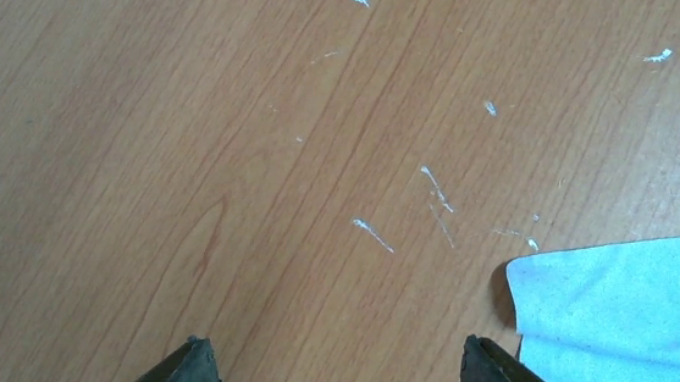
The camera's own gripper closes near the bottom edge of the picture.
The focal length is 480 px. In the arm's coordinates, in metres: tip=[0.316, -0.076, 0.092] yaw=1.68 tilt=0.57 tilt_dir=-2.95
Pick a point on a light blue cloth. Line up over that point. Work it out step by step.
Light blue cloth: at (622, 322)
Where the gripper would land: (350, 320)
Error right in the picture ≈ 0.097 m
Error up in the picture ≈ -0.001 m
Picture right, in the arm's axes = (cos(yaw), sin(yaw)) = (cos(1.68), sin(1.68)) = (-0.109, 0.994)
Picture up, in the arm's axes = (-sin(yaw), cos(yaw)) = (-0.994, -0.109)
Move = error right × picture right + error up × picture up = 0.097 × (-0.109, 0.994) + (-0.001) × (-0.994, -0.109) = (-0.010, 0.097) m
Target = tip + move = (0.316, -0.076) + (-0.010, 0.097) = (0.306, 0.021) m
Distance to move = √((-0.010)² + 0.097²) = 0.098 m
Lined up to begin with (within 0.02 m)? 0.098 ≥ 0.02, so no
